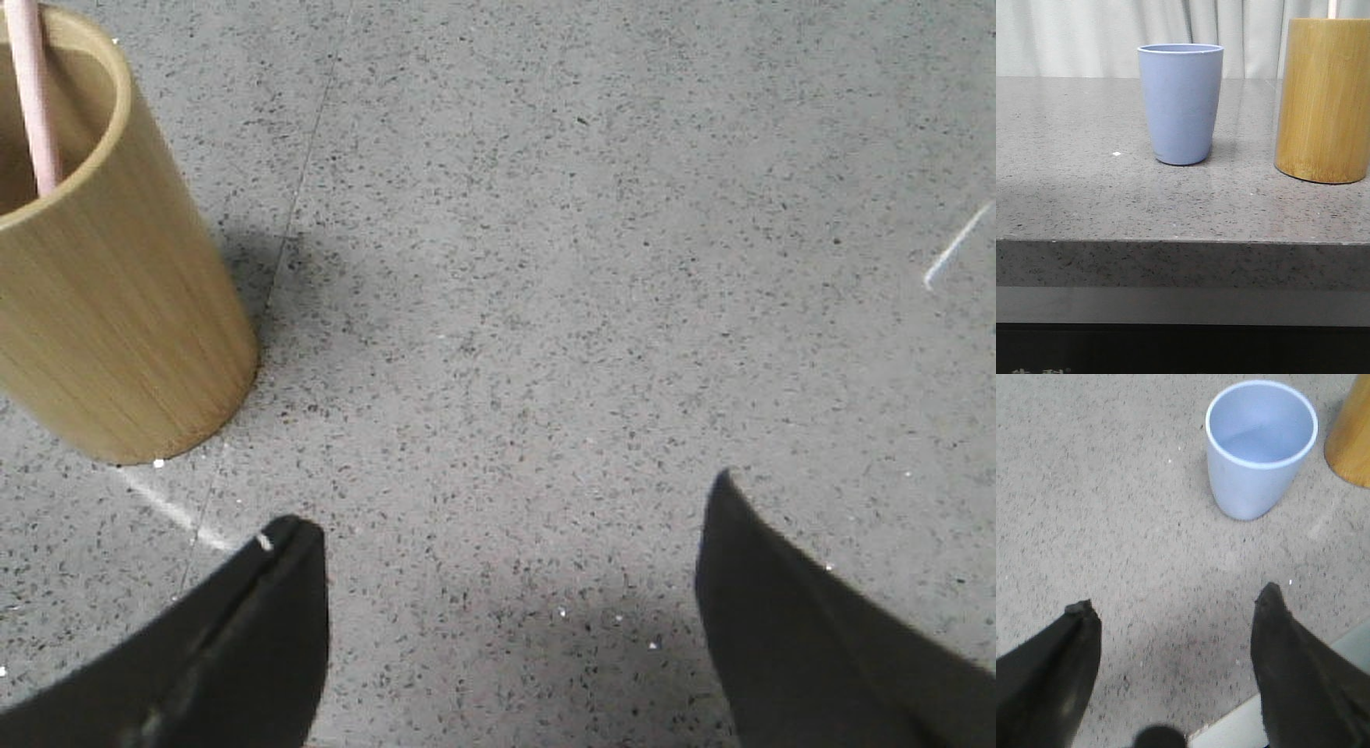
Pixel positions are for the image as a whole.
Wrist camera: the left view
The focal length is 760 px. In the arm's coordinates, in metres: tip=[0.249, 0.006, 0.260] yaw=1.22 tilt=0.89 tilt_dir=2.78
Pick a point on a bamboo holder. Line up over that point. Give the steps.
Bamboo holder: pixel (109, 279)
Where the gripper would land: (506, 695)
Offset right in the image ≈ -0.101 m
Offset up in the image ≈ 0.087 m
Image right, in the arm's axes = (cos(yaw), sin(yaw)) = (cos(1.22), sin(1.22)) = (0.344, 0.939)
Image up, in the arm's axes = (-sin(yaw), cos(yaw)) = (-0.939, 0.344)
Move = offset right × image right + offset up × image up = -0.101 × (0.344, 0.939) + 0.087 × (-0.939, 0.344) = (-0.116, -0.065) m
Goal = tip + move = (0.249, 0.006) + (-0.116, -0.065) = (0.133, -0.059) m
Length of the move = √((-0.116)² + (-0.065)²) = 0.133 m
Lined up before the move (within 0.02 m)? 0.133 ≥ 0.02, so no
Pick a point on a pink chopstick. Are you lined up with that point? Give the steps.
Pink chopstick: pixel (33, 97)
Where the gripper would land: (506, 695)
Offset right in the image ≈ -0.126 m
Offset up in the image ≈ 0.135 m
Image right, in the arm's axes = (cos(yaw), sin(yaw)) = (cos(1.22), sin(1.22)) = (0.344, 0.939)
Image up, in the arm's axes = (-sin(yaw), cos(yaw)) = (-0.939, 0.344)
Move = offset right × image right + offset up × image up = -0.126 × (0.344, 0.939) + 0.135 × (-0.939, 0.344) = (-0.170, -0.072) m
Goal = tip + move = (0.249, 0.006) + (-0.170, -0.072) = (0.079, -0.066) m
Length of the move = √((-0.170)² + (-0.072)²) = 0.185 m
Lined up (within 0.02 m)? 0.185 ≥ 0.02, so no
